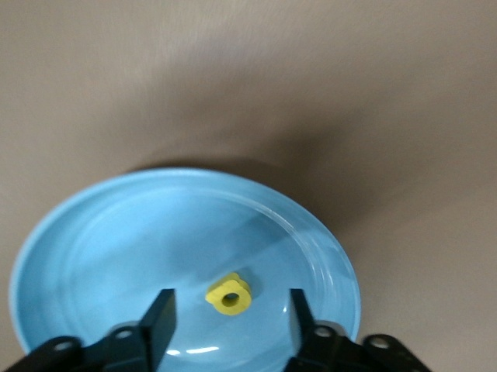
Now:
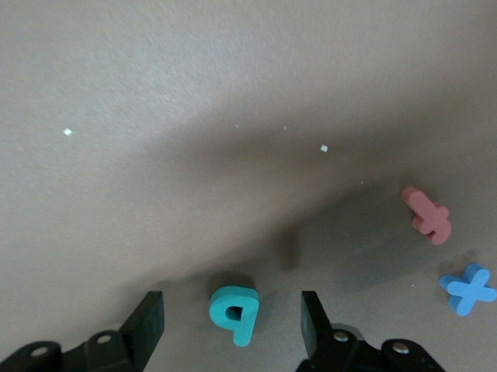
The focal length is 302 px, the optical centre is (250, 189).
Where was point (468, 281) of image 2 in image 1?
out of view
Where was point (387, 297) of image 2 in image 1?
out of view
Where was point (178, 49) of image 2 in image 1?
out of view
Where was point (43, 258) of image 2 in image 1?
out of view
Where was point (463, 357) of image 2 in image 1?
out of view
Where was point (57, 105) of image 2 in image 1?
out of view
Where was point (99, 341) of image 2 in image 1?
on the gripper
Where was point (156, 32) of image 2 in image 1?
out of view
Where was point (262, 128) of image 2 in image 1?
out of view
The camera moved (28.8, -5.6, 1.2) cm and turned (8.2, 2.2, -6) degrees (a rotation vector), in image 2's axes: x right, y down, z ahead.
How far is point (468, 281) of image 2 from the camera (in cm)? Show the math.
In image 1: out of view, so can't triangulate
Estimated depth ≈ 16.6 cm
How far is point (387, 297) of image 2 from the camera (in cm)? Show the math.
In image 1: out of view, so can't triangulate
Estimated depth ≈ 17.1 cm
